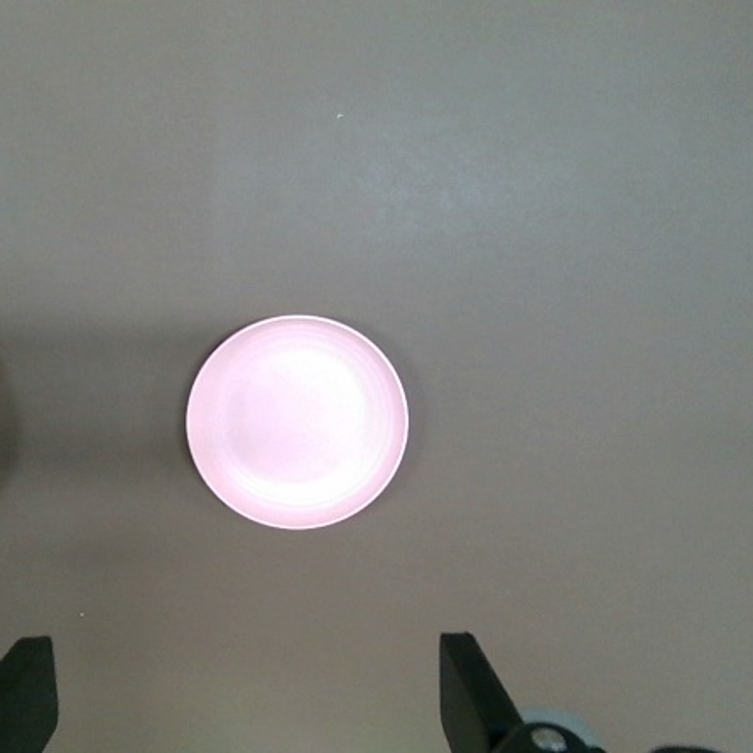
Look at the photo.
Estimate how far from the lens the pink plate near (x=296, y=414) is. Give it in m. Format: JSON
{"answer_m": 0.587}
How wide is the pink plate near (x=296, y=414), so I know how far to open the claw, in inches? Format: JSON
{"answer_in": 7.6}
